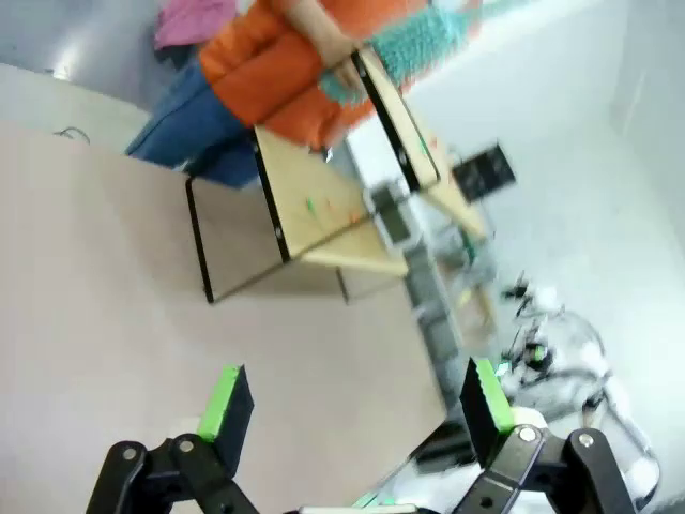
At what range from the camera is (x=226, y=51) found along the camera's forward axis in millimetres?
641

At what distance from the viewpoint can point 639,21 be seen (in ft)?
5.205

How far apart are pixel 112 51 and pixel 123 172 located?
6.224 feet

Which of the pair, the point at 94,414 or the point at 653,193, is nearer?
the point at 94,414

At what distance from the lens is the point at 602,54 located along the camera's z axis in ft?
6.897

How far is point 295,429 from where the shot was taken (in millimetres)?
564

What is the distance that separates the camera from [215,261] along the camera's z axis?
57.9cm

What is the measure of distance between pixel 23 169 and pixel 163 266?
23.8 cm

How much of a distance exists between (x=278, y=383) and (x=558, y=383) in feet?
2.895

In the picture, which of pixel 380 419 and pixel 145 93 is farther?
pixel 145 93

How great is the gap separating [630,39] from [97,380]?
324.5 centimetres

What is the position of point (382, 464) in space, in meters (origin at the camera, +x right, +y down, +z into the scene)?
(0.068, 0.395, 0.741)

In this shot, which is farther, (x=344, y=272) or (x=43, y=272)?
(x=344, y=272)

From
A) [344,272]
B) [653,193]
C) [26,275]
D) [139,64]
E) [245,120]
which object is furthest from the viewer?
[653,193]

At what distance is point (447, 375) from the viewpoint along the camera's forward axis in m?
2.174

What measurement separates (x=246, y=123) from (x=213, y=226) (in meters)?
0.276

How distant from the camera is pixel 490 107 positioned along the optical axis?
106.83 inches

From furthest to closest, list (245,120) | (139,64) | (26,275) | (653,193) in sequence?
(653,193) > (139,64) > (245,120) > (26,275)

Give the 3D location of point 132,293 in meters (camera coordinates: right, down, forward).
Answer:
(-0.274, 0.024, 0.432)

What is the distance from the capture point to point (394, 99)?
1.450 feet

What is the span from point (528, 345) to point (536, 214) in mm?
3117

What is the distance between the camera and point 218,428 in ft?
0.337

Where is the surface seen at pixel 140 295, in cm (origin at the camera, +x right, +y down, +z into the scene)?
(-26.7, 2.5, 44.3)
